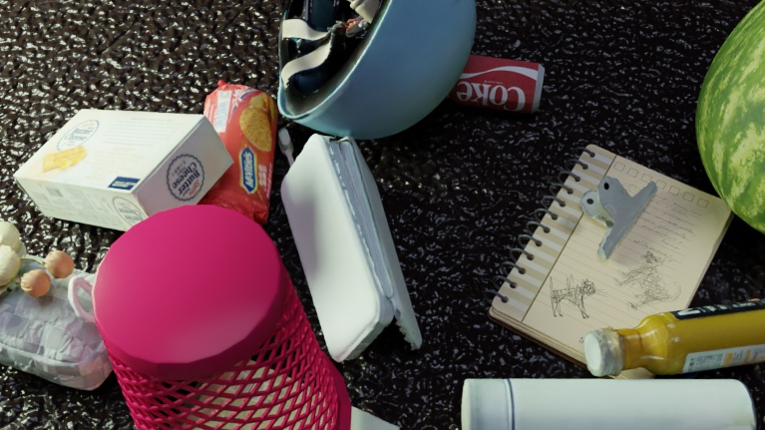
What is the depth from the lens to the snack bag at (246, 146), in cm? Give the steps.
Opposite edges: (242, 85), (234, 210)
Real size across the view ≈ 12.5 cm
Size in pixels = √((242 - 234)² + (210 - 85)²) = 125 px
Focal length ≈ 920 px
Distance = focal length · real size / size in pixels = 920 · 12.5 / 125 = 92.0 cm
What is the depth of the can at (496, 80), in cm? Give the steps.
Opposite edges: (457, 80), (541, 91)
Real size across the view ≈ 9.0 cm
Size in pixels = √((541 - 457)² + (91 - 80)²) = 85 px
Distance = focal length · real size / size in pixels = 920 · 9.0 / 85 = 97.4 cm
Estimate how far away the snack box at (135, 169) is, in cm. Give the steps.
Opposite edges: (19, 168), (220, 178)
Real size across the view ≈ 19.0 cm
Size in pixels = √((220 - 19)² + (178 - 168)²) = 201 px
Distance = focal length · real size / size in pixels = 920 · 19.0 / 201 = 87.0 cm
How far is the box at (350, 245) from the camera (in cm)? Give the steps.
Opposite edges: (284, 129), (353, 358)
Real size across the view ≈ 22.1 cm
Size in pixels = √((353 - 284)² + (358 - 129)²) = 239 px
Distance = focal length · real size / size in pixels = 920 · 22.1 / 239 = 85.1 cm
